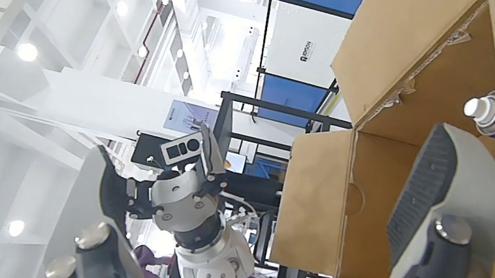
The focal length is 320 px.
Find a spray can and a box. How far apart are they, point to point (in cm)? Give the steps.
Spray can: at (486, 109), depth ~ 28.3 cm
Box: at (437, 34), depth ~ 30.4 cm
Offset in the image plane ~ 8.2 cm
Depth offset = 30.4 - 28.3 = 2.1 cm
Total distance = sqrt(offset in the image plane**2 + depth offset**2) = sqrt(8.2**2 + 2.1**2) = 8.5 cm
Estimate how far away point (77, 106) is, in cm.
341.1
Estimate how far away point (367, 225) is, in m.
0.44
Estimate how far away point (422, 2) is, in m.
0.32
